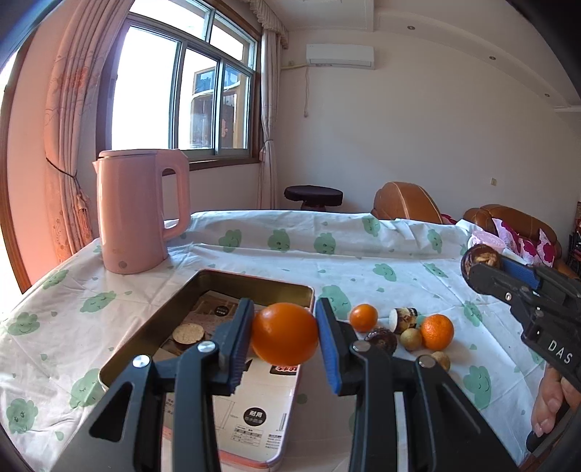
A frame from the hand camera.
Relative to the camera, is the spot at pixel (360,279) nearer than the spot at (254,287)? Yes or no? No.
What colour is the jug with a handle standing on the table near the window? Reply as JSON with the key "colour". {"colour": "pink"}
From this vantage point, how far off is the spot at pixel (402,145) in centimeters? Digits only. 204.4
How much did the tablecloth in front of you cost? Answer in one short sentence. I can't tell what the tablecloth cost from this photo.
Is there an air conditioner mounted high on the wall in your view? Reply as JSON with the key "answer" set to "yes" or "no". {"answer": "yes"}
